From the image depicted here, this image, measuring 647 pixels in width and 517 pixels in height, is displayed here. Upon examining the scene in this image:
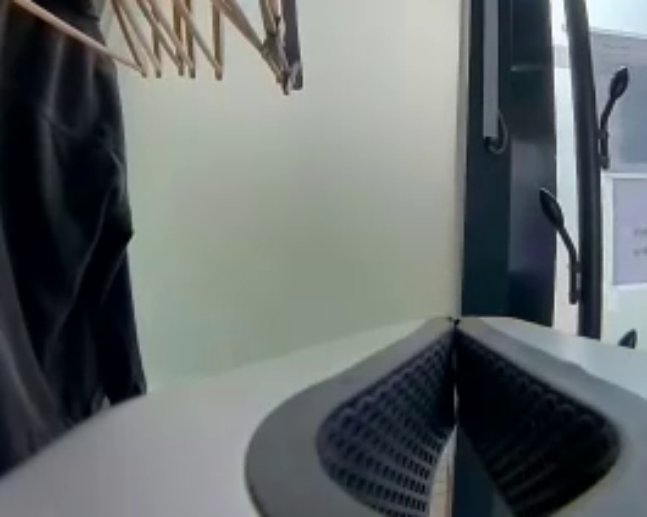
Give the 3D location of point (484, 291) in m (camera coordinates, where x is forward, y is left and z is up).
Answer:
(0.546, -0.242, -0.061)

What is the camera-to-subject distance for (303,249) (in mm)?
701

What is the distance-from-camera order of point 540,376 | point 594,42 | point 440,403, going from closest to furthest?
1. point 540,376
2. point 440,403
3. point 594,42

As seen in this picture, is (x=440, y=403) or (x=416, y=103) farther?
(x=416, y=103)

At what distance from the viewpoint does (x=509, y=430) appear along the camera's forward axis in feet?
0.291

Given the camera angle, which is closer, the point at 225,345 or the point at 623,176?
the point at 623,176

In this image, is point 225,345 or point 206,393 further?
point 225,345

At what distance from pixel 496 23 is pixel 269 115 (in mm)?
454

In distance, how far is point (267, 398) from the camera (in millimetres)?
86

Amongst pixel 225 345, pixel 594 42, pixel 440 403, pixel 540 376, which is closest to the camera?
pixel 540 376

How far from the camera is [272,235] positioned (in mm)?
714

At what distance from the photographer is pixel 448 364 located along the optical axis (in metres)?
0.107

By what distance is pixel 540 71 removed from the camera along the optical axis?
0.520 meters

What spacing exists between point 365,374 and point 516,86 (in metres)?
0.588

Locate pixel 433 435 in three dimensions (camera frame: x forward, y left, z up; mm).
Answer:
(108, -29, -54)

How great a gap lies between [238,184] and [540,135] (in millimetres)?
572

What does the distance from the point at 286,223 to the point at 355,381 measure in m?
0.628

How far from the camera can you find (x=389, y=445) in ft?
0.305

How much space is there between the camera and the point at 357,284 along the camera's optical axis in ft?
2.234

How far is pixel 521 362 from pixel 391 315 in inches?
23.60

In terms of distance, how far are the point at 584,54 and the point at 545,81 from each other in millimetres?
322

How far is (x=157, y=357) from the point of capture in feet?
2.694

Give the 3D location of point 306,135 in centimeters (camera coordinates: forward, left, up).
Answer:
(67.4, 3.9, 22.4)
